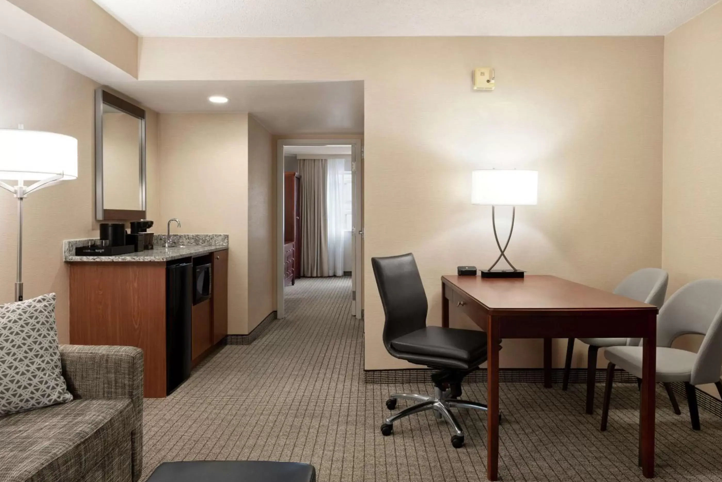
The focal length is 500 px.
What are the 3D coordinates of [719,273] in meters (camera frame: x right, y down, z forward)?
(2.02, 0.18, 2.79)

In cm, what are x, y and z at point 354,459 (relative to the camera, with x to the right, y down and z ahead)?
(-3, 101, 230)

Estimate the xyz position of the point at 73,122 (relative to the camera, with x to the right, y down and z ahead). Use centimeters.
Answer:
(-186, -77, 321)

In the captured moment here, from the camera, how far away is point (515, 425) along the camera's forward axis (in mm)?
2668

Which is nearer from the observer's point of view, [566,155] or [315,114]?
[566,155]

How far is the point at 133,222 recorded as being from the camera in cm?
382

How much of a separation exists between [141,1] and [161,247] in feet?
6.85

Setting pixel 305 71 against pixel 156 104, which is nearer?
pixel 305 71

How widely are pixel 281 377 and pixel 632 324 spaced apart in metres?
2.32

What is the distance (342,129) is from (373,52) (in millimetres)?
1946

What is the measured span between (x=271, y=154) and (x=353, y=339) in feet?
7.39

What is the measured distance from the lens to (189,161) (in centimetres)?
443

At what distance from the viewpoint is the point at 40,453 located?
144 centimetres

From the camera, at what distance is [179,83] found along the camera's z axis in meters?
3.44

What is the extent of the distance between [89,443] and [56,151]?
132 centimetres

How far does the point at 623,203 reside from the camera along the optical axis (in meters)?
3.35

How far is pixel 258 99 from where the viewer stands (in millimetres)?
3873

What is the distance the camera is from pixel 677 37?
316 centimetres

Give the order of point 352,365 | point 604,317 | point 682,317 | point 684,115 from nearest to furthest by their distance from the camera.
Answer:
1. point 604,317
2. point 682,317
3. point 684,115
4. point 352,365

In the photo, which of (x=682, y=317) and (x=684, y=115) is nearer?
(x=682, y=317)

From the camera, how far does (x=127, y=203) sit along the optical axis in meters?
3.84

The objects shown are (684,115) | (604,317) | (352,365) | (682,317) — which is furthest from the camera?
(352,365)

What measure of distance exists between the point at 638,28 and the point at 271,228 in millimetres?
3814
